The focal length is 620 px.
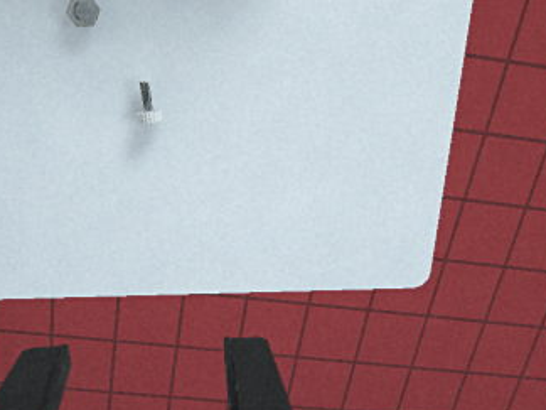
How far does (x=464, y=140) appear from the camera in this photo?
41.7cm

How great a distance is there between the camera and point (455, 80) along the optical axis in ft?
1.322

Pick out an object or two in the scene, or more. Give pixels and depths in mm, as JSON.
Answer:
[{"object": "nut", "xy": [73, 10], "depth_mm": 350}, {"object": "bolt", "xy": [149, 110], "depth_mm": 372}]

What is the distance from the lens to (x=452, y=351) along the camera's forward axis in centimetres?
47.0

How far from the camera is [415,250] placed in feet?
1.435

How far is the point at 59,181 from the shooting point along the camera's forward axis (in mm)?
386
